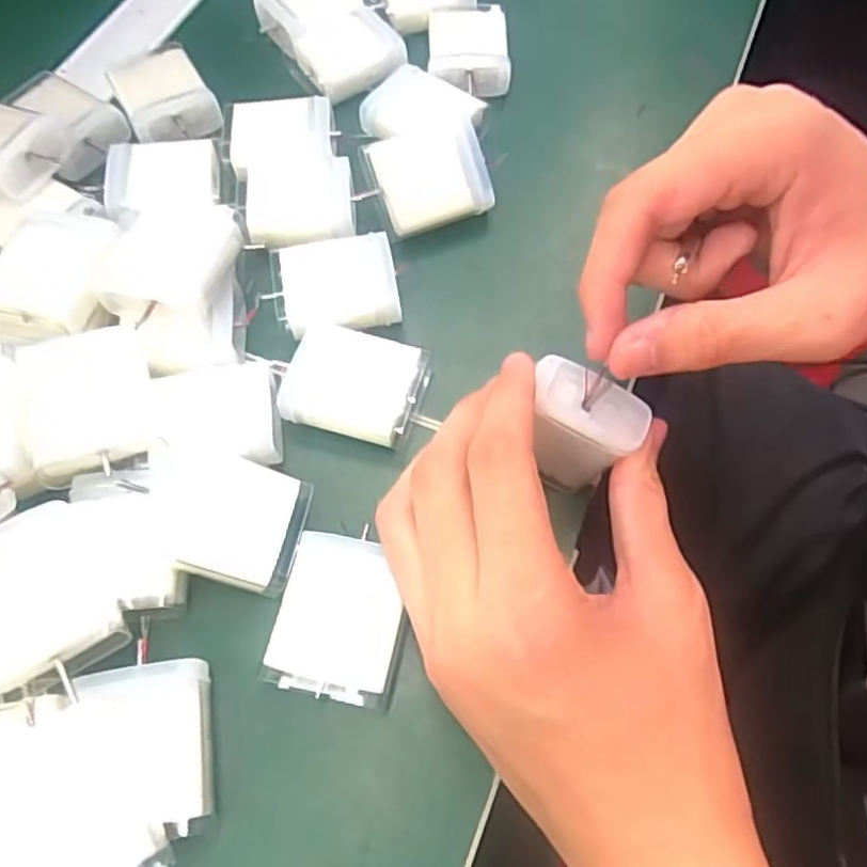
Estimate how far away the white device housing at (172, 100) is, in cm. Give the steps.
Opposite edges: (162, 49), (199, 139)
Physical size ≈ 4.8 cm
Size in the image = √((199 - 162)² + (139 - 49)²) = 97 px
Focal length ≈ 730 px
Depth = focal length × physical size / size in the image = 730 × 4.8 / 97 = 36.1 cm
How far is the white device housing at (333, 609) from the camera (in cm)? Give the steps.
Opposite edges: (357, 539), (320, 698)
Physical size ≈ 5.5 cm
Size in the image = √((357 - 320)² + (698 - 539)²) = 163 px
Depth = focal length × physical size / size in the image = 730 × 5.5 / 163 = 24.6 cm
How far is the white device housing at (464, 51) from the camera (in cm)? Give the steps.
Opposite edges: (480, 7), (480, 98)
Physical size ≈ 4.7 cm
Size in the image = 98 - 7 = 91 px
Depth = focal length × physical size / size in the image = 730 × 4.7 / 91 = 37.7 cm
